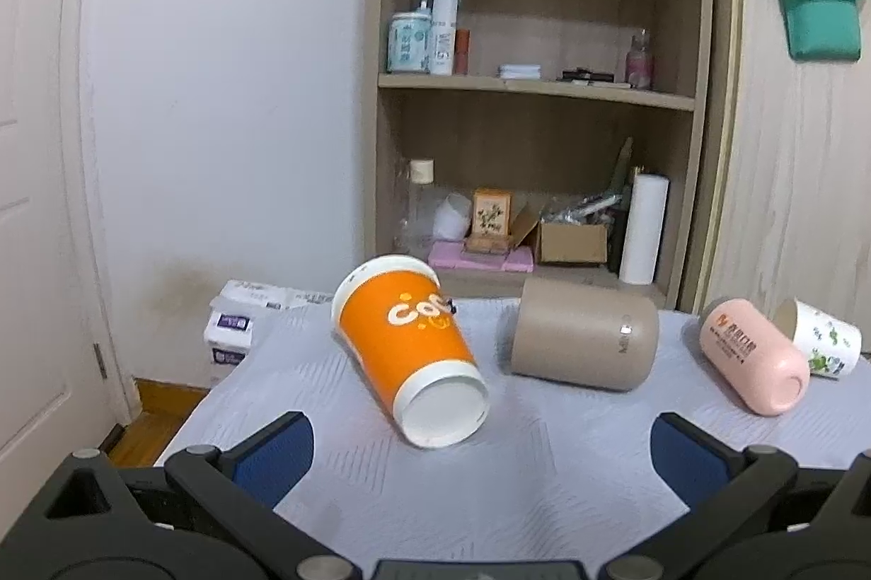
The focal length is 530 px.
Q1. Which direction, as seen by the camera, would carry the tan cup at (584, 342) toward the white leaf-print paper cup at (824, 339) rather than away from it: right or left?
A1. right

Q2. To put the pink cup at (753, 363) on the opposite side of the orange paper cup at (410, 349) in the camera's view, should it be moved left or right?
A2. left

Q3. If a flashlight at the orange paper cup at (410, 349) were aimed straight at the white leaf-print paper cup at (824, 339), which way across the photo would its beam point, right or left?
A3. right

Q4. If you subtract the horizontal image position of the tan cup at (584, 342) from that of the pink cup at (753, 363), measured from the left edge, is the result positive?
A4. yes

